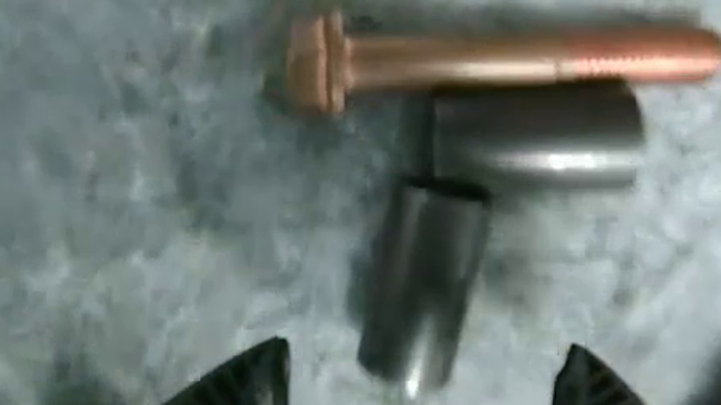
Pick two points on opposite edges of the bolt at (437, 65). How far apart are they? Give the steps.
Physical size ≈ 7.3 cm
Edge pixels: (285, 60), (711, 76)
Apparent size = √((711 − 285)² + (76 − 60)²) = 426 px
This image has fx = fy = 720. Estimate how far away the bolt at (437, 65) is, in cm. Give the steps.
Depth = focal length × physical size ÷ apparent size = 720 × 7.3 ÷ 426 = 12.3 cm
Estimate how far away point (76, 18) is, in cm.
13.2
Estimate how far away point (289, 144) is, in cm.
13.4
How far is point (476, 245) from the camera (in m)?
0.125
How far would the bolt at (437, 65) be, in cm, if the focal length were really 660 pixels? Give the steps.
Depth = focal length × physical size ÷ apparent size = 660 × 7.3 ÷ 426 = 11.3 cm
